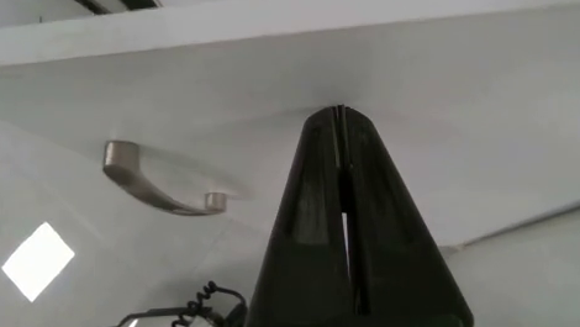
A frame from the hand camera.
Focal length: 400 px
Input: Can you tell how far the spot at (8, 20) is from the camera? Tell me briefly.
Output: Close to 137.5 centimeters.
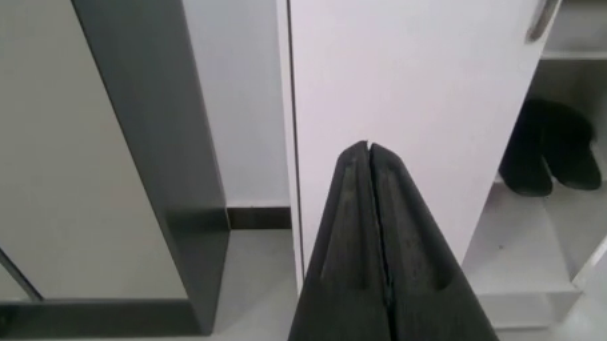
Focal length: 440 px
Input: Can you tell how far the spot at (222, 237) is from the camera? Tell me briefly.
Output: Close to 86.9 centimeters.
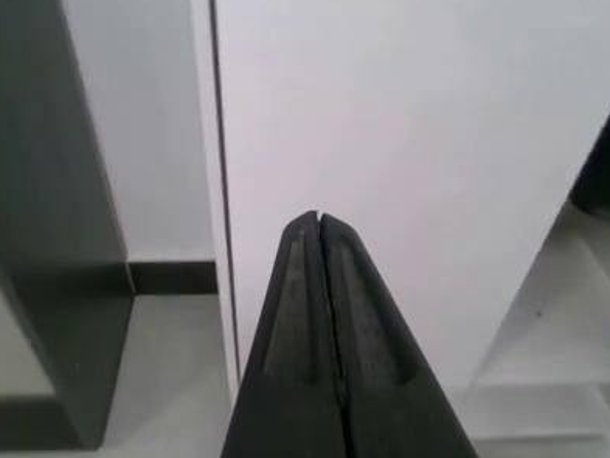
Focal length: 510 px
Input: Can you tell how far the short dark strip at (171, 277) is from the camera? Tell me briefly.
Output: Close to 73.1 centimeters.
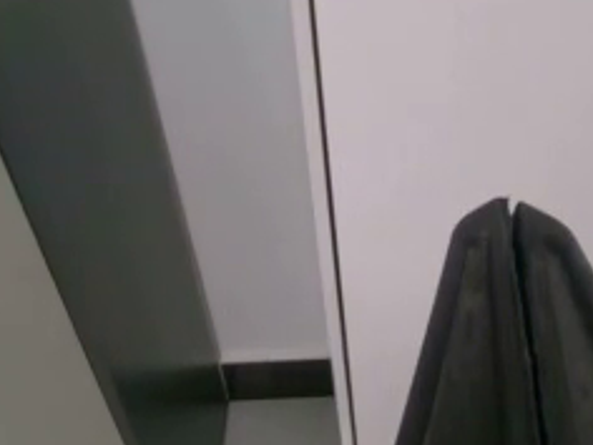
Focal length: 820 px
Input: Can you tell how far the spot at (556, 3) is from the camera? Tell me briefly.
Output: Close to 40.5 centimeters.
